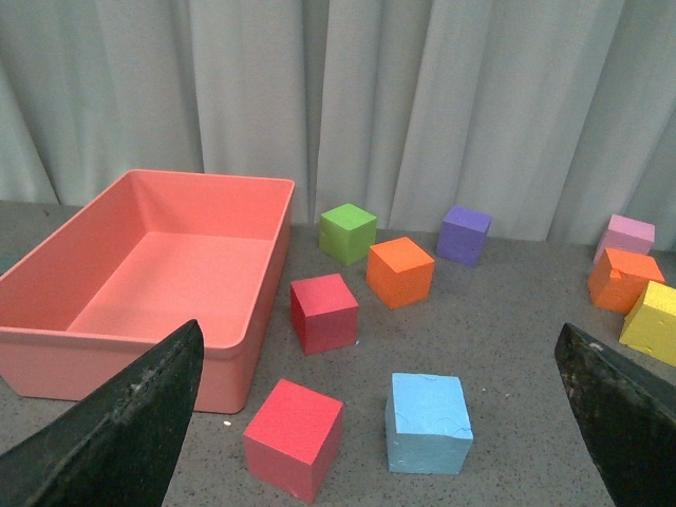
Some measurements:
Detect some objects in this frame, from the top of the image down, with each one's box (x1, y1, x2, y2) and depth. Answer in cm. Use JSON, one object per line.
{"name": "pink plastic bin", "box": [0, 170, 294, 413], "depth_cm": 61.2}
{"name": "green cube", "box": [319, 204, 377, 265], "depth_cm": 58.5}
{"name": "purple cube", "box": [436, 206, 491, 266], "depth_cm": 61.1}
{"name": "pink cube", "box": [594, 214, 655, 264], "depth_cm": 61.4}
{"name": "orange cube", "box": [367, 237, 434, 309], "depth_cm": 50.5}
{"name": "orange cube", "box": [587, 248, 665, 315], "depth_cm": 53.4}
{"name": "pink cube", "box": [290, 274, 358, 355], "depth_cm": 44.0}
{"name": "yellow cube", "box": [620, 281, 676, 367], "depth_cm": 48.1}
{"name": "light blue cube", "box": [386, 373, 473, 474], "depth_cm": 33.2}
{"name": "pink cube", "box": [244, 379, 343, 503], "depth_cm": 31.5}

